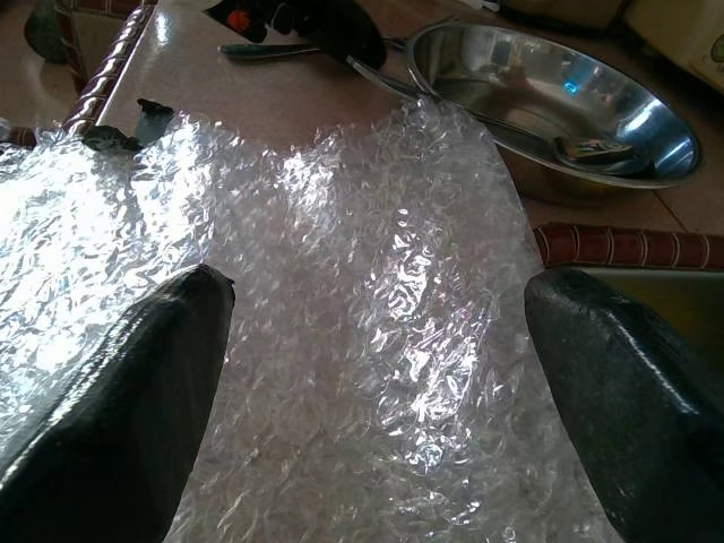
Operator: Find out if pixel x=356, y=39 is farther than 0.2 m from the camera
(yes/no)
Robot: Yes
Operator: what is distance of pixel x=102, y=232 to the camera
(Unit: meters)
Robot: 0.130 m
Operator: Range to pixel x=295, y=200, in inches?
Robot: 5.7 in
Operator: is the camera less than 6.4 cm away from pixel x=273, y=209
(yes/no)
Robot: No
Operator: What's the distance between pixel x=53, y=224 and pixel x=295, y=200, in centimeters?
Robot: 7.2 cm
